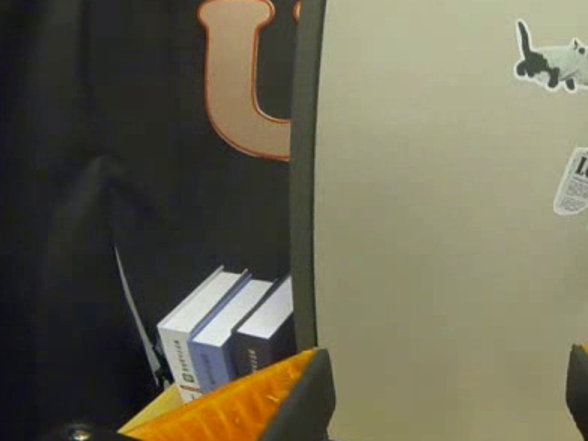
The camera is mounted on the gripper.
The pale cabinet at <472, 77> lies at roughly 0.27 m from the camera.
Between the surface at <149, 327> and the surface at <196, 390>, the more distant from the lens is the surface at <149, 327>.
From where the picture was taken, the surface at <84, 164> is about 0.91 m away.
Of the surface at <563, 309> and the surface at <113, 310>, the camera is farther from the surface at <113, 310>.
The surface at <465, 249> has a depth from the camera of 0.31 m.
